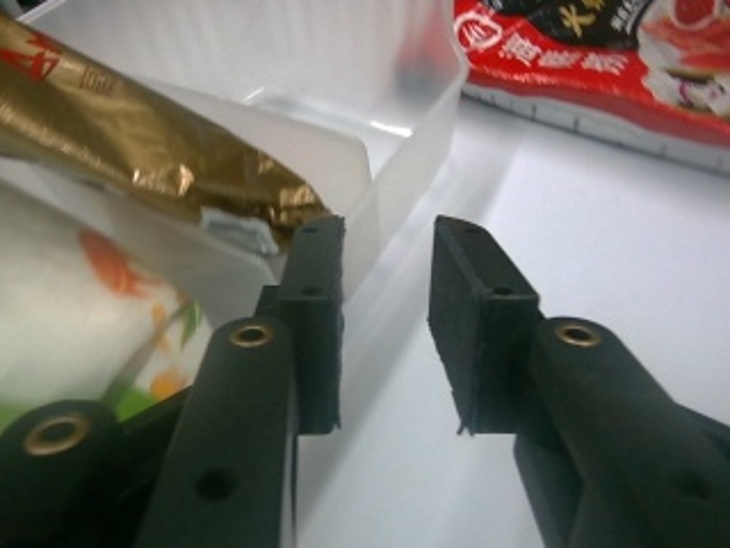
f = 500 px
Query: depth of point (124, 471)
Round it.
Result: Roughly 6 cm.
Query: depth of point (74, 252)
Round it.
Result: Roughly 13 cm.
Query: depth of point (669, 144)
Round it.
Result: Roughly 22 cm.
